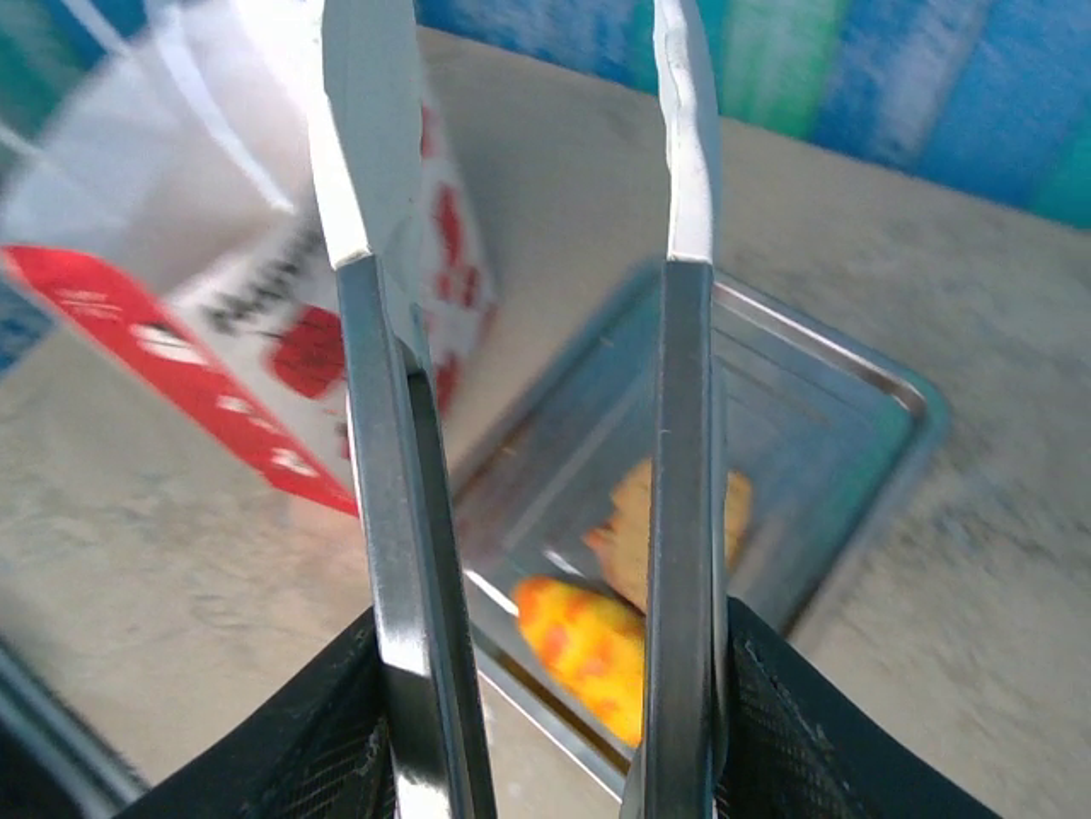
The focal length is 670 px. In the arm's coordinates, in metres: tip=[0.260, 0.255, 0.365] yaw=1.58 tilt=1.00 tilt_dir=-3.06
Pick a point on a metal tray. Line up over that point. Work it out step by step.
Metal tray: pixel (836, 427)
Spot straight below the gripper: (623, 742)
Offset right in the picture ~ 0.162 m
Offset up in the picture ~ 0.204 m
Picture right, in the arm's axes = (cos(yaw), sin(yaw)) = (cos(1.58), sin(1.58)) = (-0.009, 1.000)
Picture up, in the arm's axes = (-sin(yaw), cos(yaw)) = (-1.000, -0.009)
Move = offset right * picture right + offset up * picture up = 0.162 * (-0.009, 1.000) + 0.204 * (-1.000, -0.009) = (-0.205, 0.160) m
Goal = tip + move = (0.260, 0.255) + (-0.205, 0.160) = (0.055, 0.415) m
Length of the move = sqrt((-0.205)**2 + 0.160**2) = 0.260 m
Already lined up (within 0.02 m)? 0.260 >= 0.02, so no
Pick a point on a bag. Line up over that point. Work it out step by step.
Bag: pixel (161, 217)
Spot straight below the gripper: (623, 742)
Offset right in the picture ~ -0.245 m
Offset up in the picture ~ 0.260 m
Picture right, in the arm's axes = (cos(yaw), sin(yaw)) = (cos(1.58), sin(1.58)) = (-0.009, 1.000)
Picture up, in the arm's axes = (-sin(yaw), cos(yaw)) = (-1.000, -0.009)
Move = offset right * picture right + offset up * picture up = -0.245 * (-0.009, 1.000) + 0.260 * (-1.000, -0.009) = (-0.258, -0.247) m
Goal = tip + move = (0.260, 0.255) + (-0.258, -0.247) = (0.002, 0.008) m
Length of the move = sqrt((-0.258)**2 + (-0.247)**2) = 0.357 m
Already lined up (within 0.02 m)? 0.357 >= 0.02, so no
